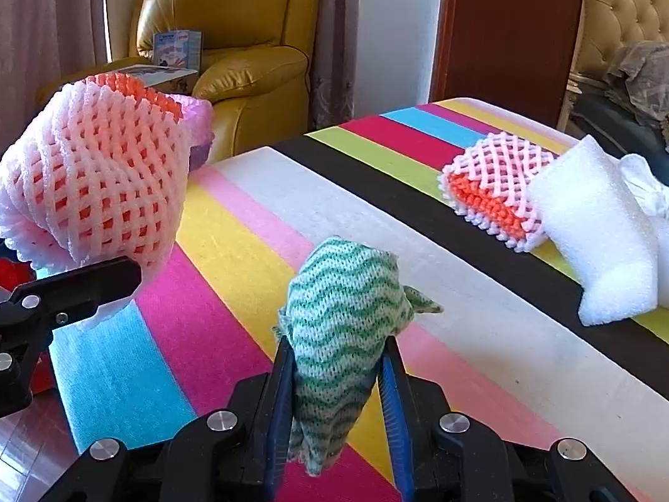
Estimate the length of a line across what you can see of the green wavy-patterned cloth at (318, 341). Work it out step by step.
Physical size ~ 3.6 cm
Opposite edges: (278, 313), (374, 380)
Size in the image = sqrt((374 - 278)**2 + (380 - 313)**2) = 117 px
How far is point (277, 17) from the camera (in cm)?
127.1
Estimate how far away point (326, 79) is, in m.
1.643
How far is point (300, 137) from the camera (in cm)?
38.4
